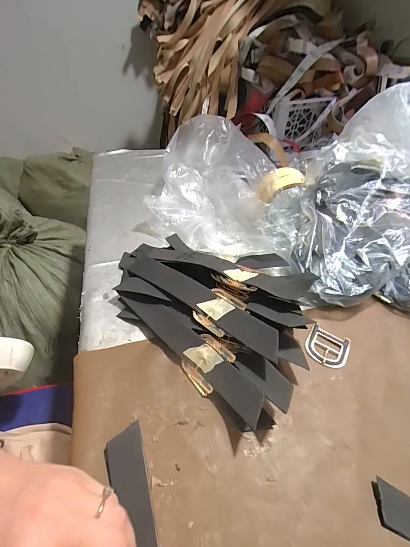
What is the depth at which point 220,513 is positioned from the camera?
0.236m

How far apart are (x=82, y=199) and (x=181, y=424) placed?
1059 mm

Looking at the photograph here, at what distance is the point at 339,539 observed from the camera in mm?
233

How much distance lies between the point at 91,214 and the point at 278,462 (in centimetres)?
46.3

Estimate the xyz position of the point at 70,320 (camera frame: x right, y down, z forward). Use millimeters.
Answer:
(-360, 126, 756)

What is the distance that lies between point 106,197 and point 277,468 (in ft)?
1.655

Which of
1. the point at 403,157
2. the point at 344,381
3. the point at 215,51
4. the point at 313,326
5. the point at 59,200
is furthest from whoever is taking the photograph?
the point at 59,200

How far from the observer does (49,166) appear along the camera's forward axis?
1.124 meters

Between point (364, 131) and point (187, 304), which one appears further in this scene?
point (364, 131)

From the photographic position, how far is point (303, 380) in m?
0.318

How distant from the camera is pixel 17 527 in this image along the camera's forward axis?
0.551 feet

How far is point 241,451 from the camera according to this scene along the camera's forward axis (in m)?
0.266

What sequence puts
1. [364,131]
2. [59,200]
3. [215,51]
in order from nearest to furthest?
[364,131] → [215,51] → [59,200]

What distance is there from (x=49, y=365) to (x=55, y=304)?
0.536 feet

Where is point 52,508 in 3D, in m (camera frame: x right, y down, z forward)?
(-0.095, 0.146, 0.175)

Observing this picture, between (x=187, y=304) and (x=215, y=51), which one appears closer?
(x=187, y=304)

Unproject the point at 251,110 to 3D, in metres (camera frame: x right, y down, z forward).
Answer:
(0.112, -0.392, 0.680)

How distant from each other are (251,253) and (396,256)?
19.1 cm

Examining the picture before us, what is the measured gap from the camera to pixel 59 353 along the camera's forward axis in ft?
2.475

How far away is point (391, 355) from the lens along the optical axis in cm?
34.9

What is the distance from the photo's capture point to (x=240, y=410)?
0.855ft

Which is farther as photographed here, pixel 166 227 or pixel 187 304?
pixel 166 227

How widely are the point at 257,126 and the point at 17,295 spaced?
2.406ft
